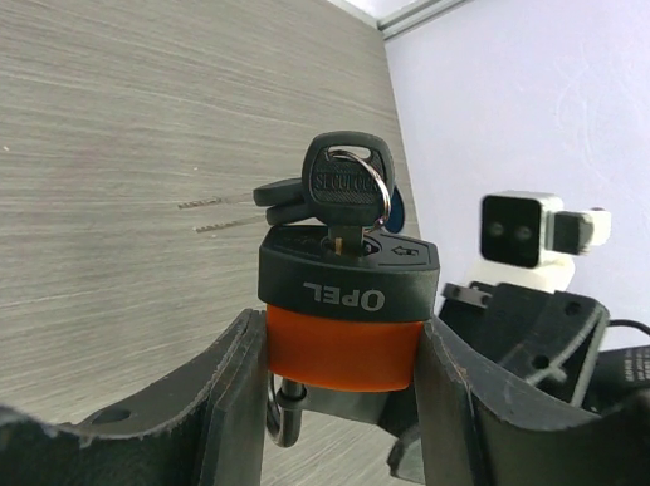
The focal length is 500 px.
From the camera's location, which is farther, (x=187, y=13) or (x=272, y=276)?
(x=187, y=13)

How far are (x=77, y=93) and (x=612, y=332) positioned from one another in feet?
2.290

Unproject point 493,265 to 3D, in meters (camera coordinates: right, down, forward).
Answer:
(0.101, 0.014, 0.290)

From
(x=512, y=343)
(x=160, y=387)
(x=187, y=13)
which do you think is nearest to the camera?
(x=160, y=387)

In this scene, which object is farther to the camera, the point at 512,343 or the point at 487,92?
the point at 487,92

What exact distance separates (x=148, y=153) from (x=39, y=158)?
3.53 inches

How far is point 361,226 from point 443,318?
0.539 feet

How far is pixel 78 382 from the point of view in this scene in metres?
0.348

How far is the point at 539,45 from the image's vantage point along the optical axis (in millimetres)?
719

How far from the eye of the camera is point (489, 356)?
22.6cm

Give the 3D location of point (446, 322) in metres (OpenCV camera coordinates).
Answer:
(0.067, 0.043, 0.265)

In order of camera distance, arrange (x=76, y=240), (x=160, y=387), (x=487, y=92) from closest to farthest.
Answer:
(x=160, y=387)
(x=76, y=240)
(x=487, y=92)

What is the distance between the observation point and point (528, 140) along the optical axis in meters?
0.731

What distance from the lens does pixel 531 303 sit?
9.15 inches

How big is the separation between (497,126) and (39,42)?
2.006 ft

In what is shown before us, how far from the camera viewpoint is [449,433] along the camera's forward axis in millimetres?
94

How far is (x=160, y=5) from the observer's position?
0.474 m

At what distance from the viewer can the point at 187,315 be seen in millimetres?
428

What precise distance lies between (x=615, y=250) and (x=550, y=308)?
53.5 cm

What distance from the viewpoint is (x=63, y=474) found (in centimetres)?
4.4

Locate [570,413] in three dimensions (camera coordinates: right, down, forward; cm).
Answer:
(3.7, 2.6, 7.2)

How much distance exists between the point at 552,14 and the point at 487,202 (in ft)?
1.872

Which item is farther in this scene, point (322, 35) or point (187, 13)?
point (322, 35)
